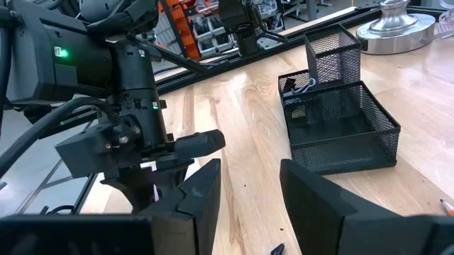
### Where does the organizer at pixel (337,127) sit laterally compared with the fingertips? Use inches. Round it. Don't use digits.
five inches to the right

### how far till the fingertips are even with the organizer at pixel (337,127)
Use inches. Round it. Don't use digits.
eight inches

